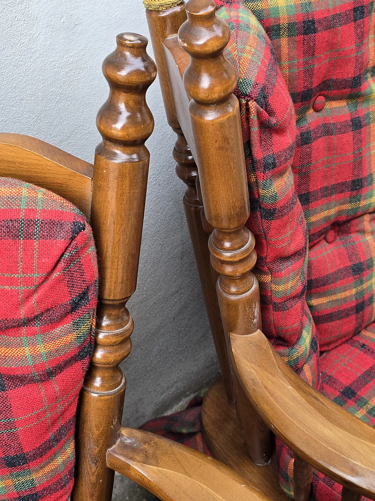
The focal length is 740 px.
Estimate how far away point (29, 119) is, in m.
0.966
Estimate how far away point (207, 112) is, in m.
0.740
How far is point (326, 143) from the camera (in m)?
0.984
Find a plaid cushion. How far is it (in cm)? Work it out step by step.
Position in the image: (182, 426)
Opposite edges: (142, 425), (200, 426)
Apparent size = sqrt((200 - 142)^2 + (426 - 425)^2) = 58 px
True size ≈ 10.0 cm
Depth = focal length * true size / apparent size = 740 * 10.0 / 58 = 127.6 cm
